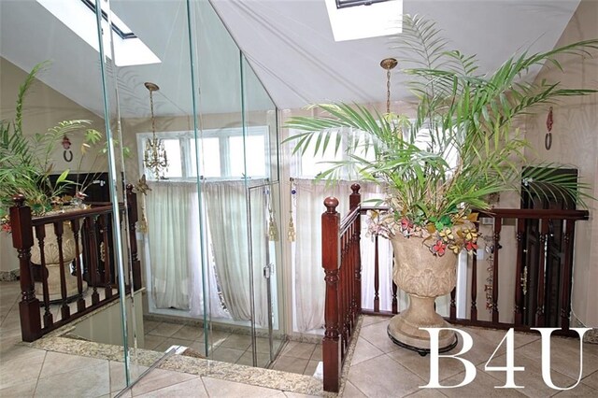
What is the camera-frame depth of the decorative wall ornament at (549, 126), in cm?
273.4
